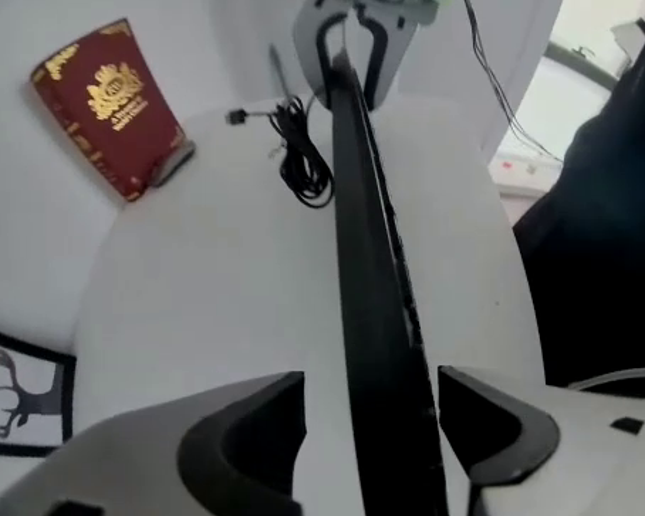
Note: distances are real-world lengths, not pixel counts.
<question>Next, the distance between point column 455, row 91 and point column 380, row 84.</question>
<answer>~93.5 cm</answer>
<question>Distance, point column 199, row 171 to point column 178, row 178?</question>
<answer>~4.4 cm</answer>
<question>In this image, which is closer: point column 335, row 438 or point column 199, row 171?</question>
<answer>point column 335, row 438</answer>
